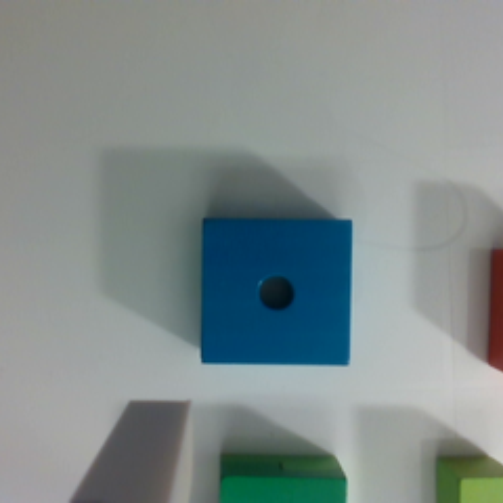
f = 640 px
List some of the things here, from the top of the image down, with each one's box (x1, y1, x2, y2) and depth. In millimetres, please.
- blue block: [201, 218, 352, 365], 312 mm
- green block: [220, 455, 348, 503], 303 mm

